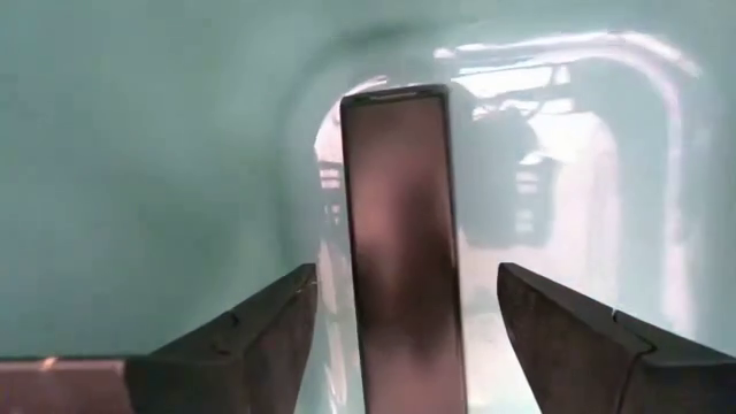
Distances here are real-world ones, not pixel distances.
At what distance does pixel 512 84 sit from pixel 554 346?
0.09 m

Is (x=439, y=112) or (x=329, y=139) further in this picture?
(x=329, y=139)

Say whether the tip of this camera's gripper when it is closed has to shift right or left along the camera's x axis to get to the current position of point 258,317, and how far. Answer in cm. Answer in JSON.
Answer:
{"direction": "left", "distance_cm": 3.2}

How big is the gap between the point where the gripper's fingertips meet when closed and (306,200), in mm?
61

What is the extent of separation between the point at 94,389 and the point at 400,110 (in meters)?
0.09

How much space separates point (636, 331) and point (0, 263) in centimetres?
24.3

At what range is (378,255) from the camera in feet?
0.35

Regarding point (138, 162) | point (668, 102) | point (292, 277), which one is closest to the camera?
point (292, 277)

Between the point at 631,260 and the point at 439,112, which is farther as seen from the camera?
the point at 631,260

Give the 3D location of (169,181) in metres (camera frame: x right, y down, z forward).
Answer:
(-0.083, -0.012, 0.152)

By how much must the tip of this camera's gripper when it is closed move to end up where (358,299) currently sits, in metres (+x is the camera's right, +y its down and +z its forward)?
(-0.014, 0.007, 0.000)

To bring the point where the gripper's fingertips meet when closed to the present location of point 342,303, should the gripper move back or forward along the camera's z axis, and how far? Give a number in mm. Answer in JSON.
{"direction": "forward", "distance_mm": 49}

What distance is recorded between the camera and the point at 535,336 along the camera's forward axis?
3.36 inches

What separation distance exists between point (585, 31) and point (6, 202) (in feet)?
0.80

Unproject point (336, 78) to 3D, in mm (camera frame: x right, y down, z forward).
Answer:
(-13, -50, 142)

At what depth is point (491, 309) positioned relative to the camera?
0.15 meters

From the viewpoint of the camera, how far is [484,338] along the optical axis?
15.8cm

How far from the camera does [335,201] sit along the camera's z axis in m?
0.15

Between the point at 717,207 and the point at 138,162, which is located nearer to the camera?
the point at 717,207

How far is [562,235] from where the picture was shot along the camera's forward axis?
144mm

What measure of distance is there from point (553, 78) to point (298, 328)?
0.389 ft

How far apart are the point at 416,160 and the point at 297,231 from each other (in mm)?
71

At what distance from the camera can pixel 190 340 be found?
0.06 m

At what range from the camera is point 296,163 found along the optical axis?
0.15 m

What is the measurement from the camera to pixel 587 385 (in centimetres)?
6.8

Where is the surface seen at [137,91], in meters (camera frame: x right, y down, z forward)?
(-0.091, -0.047, 0.144)

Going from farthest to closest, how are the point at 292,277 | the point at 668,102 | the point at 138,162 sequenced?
the point at 138,162
the point at 668,102
the point at 292,277
